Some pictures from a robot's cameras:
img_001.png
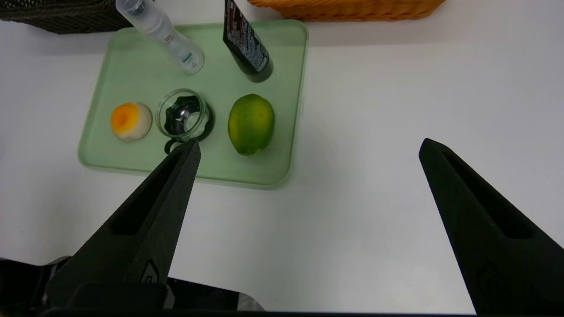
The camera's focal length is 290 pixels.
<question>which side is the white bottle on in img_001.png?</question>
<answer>left</answer>
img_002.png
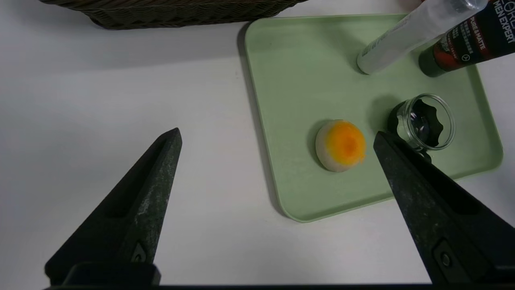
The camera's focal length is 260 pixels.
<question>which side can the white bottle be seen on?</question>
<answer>right</answer>
